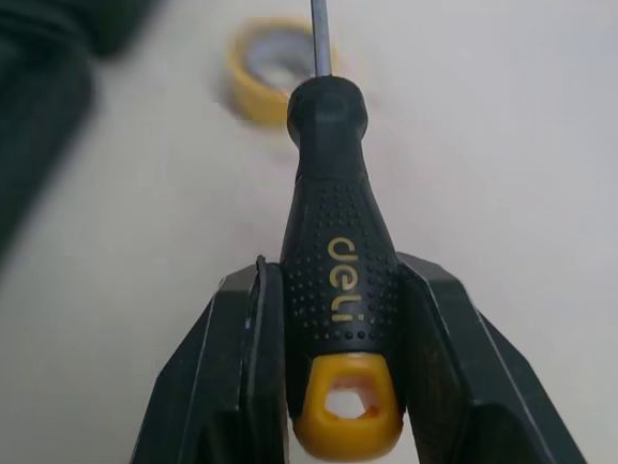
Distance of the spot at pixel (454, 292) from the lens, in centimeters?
~7.0 centimeters
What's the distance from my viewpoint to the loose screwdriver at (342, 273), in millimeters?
~76 millimeters
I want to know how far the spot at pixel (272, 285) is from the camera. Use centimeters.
~7.5 centimeters
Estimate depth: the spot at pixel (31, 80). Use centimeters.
~15.2 centimeters
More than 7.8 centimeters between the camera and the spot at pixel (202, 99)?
Yep
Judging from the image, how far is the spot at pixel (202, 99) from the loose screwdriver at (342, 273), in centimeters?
~13.6 centimeters
